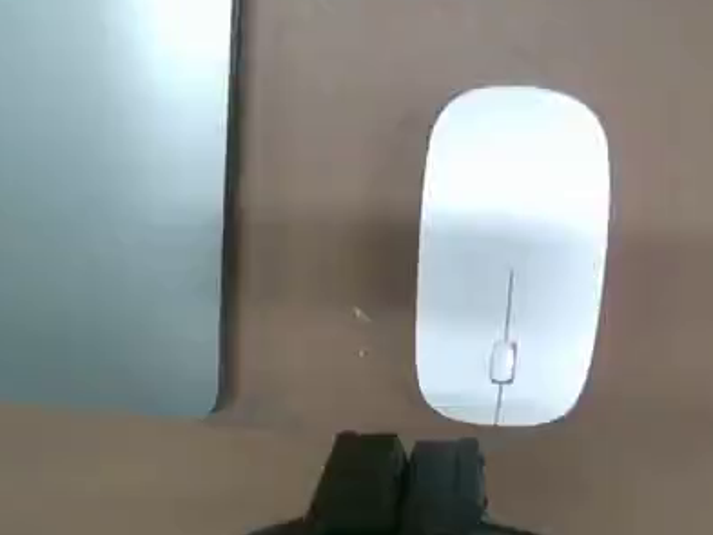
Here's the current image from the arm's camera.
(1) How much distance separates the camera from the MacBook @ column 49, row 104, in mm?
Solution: The depth is 219 millimetres.
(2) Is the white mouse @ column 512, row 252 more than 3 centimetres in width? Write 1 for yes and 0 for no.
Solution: 1
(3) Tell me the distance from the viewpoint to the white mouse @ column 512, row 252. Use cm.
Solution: 22.1 centimetres, roughly.
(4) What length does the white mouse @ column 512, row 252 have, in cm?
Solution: 11.1 centimetres or so.
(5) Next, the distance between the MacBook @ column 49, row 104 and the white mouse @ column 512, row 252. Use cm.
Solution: That's roughly 15.3 centimetres.
